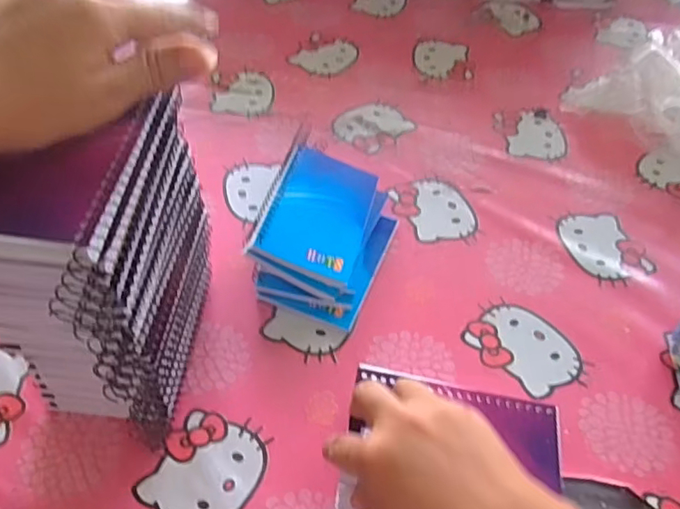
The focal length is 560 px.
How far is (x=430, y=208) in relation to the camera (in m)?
0.547

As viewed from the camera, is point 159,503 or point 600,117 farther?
point 600,117

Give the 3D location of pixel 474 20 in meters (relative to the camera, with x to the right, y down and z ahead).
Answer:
(0.173, -0.304, 0.768)

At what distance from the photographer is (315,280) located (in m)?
0.446

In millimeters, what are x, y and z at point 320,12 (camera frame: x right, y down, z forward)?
(-28, -319, 764)

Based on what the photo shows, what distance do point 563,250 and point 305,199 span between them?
0.242 metres

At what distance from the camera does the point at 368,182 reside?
51.7 centimetres

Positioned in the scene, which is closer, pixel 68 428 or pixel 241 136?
pixel 68 428

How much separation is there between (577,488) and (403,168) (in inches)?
12.96

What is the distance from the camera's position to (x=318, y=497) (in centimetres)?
36.5

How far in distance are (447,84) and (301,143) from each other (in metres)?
0.237

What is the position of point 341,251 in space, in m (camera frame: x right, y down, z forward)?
(0.000, -0.002, 0.460)

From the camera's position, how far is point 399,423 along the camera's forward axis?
26.7 cm

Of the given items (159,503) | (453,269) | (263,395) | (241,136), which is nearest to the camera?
(159,503)

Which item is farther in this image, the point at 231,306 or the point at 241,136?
the point at 241,136

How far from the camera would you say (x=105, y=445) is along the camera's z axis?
0.372 metres

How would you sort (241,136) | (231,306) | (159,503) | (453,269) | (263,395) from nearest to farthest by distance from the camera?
(159,503), (263,395), (231,306), (453,269), (241,136)

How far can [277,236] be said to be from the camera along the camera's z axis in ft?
1.470

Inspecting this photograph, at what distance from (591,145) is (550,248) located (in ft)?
0.546

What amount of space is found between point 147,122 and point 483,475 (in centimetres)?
23.1

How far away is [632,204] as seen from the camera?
57.3 cm

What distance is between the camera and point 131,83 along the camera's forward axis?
0.257m

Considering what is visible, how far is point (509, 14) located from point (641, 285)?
1.468ft
